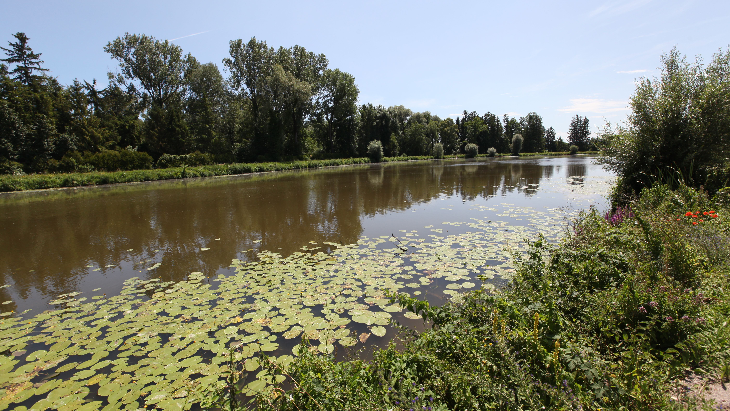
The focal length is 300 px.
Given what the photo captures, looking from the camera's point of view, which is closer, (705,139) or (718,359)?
(718,359)

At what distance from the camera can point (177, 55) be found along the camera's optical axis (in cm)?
3891

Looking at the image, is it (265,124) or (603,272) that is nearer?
(603,272)

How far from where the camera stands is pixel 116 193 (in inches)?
711

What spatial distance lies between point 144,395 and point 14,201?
21014 mm

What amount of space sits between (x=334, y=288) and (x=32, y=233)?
410 inches

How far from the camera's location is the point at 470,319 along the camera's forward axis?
119 inches

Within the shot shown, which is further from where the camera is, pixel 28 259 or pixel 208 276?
pixel 28 259

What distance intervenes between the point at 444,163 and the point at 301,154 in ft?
68.4

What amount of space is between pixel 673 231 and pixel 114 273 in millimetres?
9121

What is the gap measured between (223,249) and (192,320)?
334 cm

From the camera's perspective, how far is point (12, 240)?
8375 millimetres

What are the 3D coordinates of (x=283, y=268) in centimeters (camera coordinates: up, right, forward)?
(-117, -152, 560)

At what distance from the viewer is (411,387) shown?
2.07 m

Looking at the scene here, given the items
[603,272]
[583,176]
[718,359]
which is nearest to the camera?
[718,359]

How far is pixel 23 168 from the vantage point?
23.9 m

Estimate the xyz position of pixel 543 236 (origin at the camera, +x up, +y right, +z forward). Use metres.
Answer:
(-0.71, 4.13, 6.96)

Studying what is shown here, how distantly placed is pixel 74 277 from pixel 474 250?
25.5ft

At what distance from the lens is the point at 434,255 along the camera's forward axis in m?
5.95

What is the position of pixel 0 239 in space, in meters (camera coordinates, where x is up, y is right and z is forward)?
(-0.96, -10.38, 8.58)

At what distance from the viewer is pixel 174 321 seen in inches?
153

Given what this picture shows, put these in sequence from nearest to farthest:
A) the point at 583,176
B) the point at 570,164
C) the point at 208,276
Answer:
the point at 208,276
the point at 583,176
the point at 570,164

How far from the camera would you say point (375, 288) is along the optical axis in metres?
4.63
